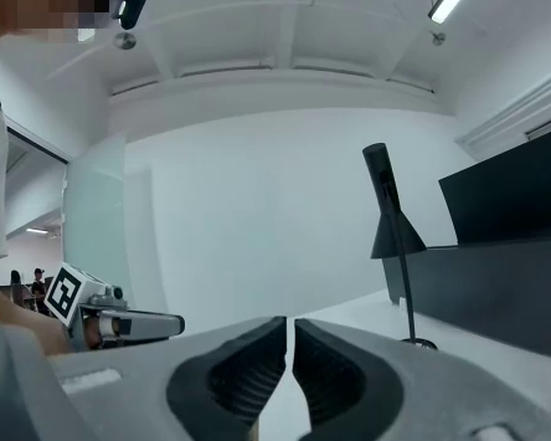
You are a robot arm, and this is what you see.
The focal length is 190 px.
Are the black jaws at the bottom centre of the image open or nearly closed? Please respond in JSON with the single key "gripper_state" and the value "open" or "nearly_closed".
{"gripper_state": "nearly_closed"}
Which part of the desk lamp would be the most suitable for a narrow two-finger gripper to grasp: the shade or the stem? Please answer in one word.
Stem
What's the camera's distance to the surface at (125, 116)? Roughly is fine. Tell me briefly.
Somewhere near 7 feet.
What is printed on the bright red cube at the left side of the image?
The cube is white rather than red, and it bears a black square marker pattern.
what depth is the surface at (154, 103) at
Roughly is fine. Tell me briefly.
Depth: 7 feet.
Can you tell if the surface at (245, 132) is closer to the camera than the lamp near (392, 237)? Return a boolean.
False
